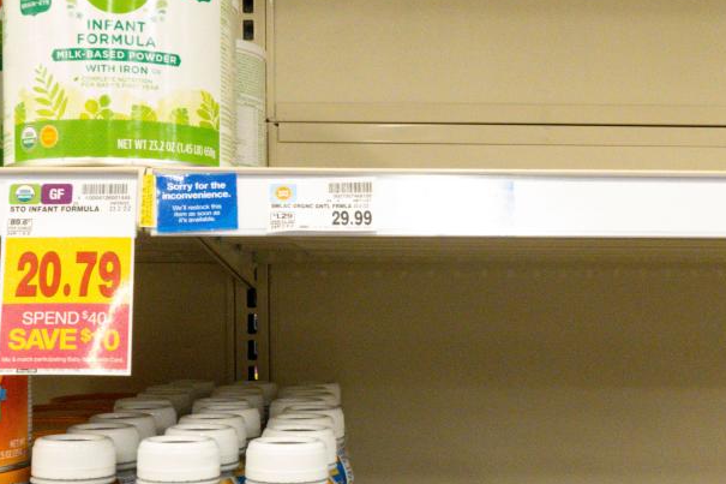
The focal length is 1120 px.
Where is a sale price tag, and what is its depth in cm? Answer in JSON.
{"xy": [69, 278], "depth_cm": 59.5}
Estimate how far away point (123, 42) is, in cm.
62.2
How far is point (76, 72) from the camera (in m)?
0.621
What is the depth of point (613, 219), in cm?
61.7
